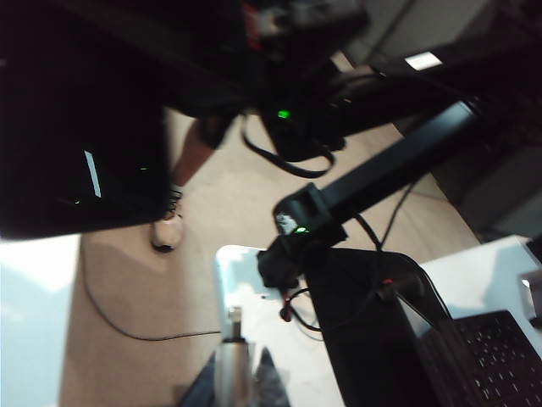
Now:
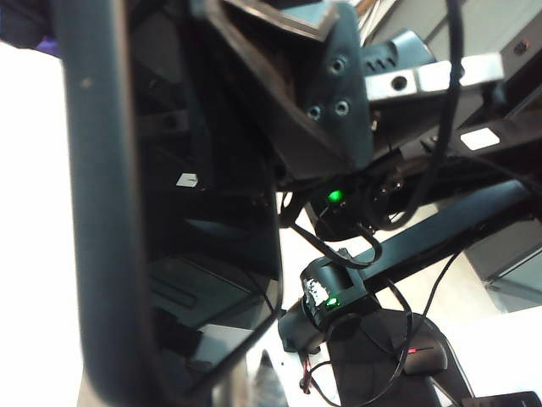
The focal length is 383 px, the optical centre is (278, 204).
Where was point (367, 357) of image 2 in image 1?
[345, 289]
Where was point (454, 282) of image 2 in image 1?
[446, 235]
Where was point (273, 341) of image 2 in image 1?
[253, 278]
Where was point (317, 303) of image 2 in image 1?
[286, 233]
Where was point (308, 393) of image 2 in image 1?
[289, 320]
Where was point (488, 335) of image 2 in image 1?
[462, 264]
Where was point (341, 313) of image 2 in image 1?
[309, 239]
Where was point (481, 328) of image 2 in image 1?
[456, 259]
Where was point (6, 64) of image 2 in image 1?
out of view
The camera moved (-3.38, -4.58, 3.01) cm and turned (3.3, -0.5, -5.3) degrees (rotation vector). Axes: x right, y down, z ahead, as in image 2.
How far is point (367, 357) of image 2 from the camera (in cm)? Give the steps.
Same point in image 1: (345, 289)
Lens distortion: small
Without the rotation = (345, 289) rotated by (-3.3, 0.5, 5.3) degrees = (340, 319)
Shift in y = 319 - 357 = -38 px
Pixels from centre = 319 - 204 = 115 px
Depth = (focal length * move down - pixels from centre * move ahead) / shift = (383 * (-4.58) - 115 * 3.01) / (-38) = (-1754.14 - 346.15) / (-38) = -2100.29 / (-38) = 55.3 cm
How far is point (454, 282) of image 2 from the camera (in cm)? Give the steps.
Same point in image 1: (446, 235)
Lens distortion: small
Without the rotation = (446, 235) rotated by (-3.3, 0.5, 5.3) degrees = (447, 273)
Shift in y = 273 - 282 = -9 px, too small to triangulate
Estimated depth: about 251.7 cm
